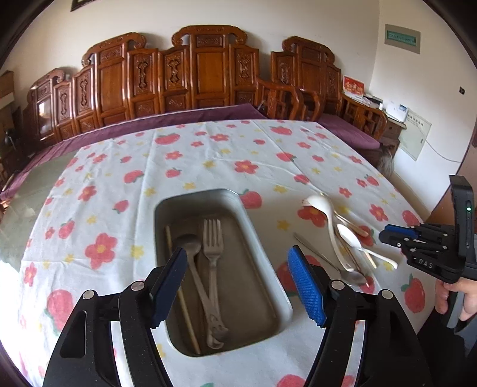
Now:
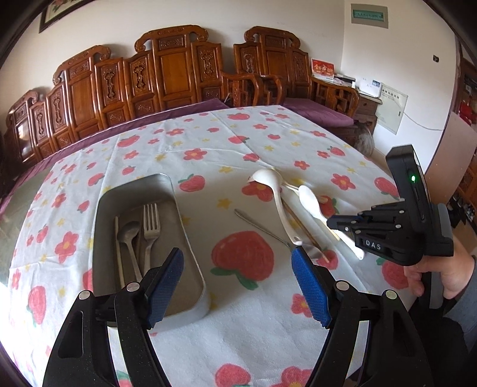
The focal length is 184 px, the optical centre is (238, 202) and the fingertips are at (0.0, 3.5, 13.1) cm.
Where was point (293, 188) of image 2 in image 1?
[340, 216]
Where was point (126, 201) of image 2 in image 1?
[180, 211]
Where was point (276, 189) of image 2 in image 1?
[330, 216]
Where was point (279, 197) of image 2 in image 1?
[332, 225]
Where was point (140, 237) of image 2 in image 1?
[200, 253]
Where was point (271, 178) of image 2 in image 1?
[326, 205]
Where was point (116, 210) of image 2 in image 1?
[168, 219]
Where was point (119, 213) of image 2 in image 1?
[170, 222]
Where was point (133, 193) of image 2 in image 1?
[191, 204]
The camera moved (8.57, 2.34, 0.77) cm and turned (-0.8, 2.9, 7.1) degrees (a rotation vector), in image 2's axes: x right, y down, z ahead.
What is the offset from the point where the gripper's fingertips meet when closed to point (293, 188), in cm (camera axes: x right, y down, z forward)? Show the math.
Same point in image 1: (340, 216)
Lens distortion: too large to triangulate
Depth by eye ≈ 30.9 cm
Right of the camera ≈ 9.6 cm
Down from the camera ≈ -2.4 cm
From the fingertips = (right, down, depth) − fingertips = (9.6, -2.4, 30.9) − (0.0, 3.5, 13.1) = (9.6, -5.9, 17.8) cm
If I closed now, would that point be between the fingertips? no
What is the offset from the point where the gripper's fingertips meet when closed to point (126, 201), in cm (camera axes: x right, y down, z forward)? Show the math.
Same point in image 1: (180, 211)
Lens distortion: too large to triangulate
Depth by eye ≈ 26.1 cm
Right of the camera ≈ -18.3 cm
Down from the camera ≈ -0.2 cm
From the fingertips = (right, down, depth) − fingertips = (-18.3, -0.2, 26.1) − (0.0, 3.5, 13.1) = (-18.3, -3.7, 13.0) cm
If I closed now, would that point be between the fingertips? no
